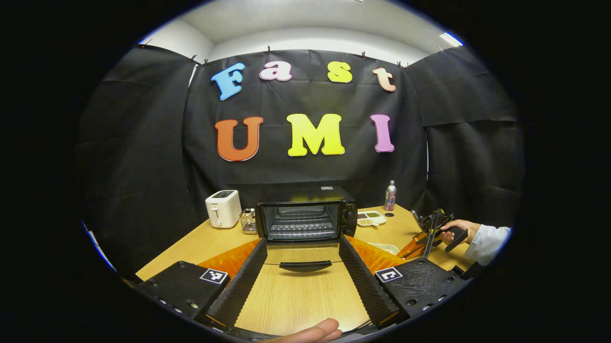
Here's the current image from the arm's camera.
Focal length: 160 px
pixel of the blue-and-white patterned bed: not in the image
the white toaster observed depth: 544 mm
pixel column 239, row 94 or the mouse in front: not found
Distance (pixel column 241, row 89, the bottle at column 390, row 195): 1091 mm
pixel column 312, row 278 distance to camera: 305 mm
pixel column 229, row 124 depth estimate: 775 mm
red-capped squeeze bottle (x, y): not visible
